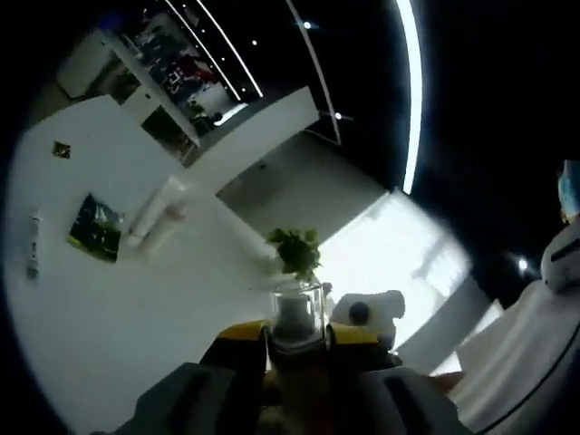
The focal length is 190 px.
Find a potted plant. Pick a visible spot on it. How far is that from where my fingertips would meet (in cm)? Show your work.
Where the fingertips would meet: at (295, 311), depth ≈ 12.4 cm
Potted plant: at (295, 252), depth ≈ 113.3 cm
Forward = object depth - fingertip depth = 113.3 - 12.4 = 100.9 cm
Right of the fingertips ≈ -1.5 cm
Down from the fingertips ≈ 4.0 cm
Total distance = sqrt(forward^2 + right^2 + down^2) = sqrt(100.9^2 + (-1.5)^2 + 4.0^2) = 101.0 cm
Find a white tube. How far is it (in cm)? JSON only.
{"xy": [156, 209], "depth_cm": 29.3}
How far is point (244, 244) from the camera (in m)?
1.10
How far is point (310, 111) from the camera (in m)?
2.53
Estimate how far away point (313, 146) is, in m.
3.42
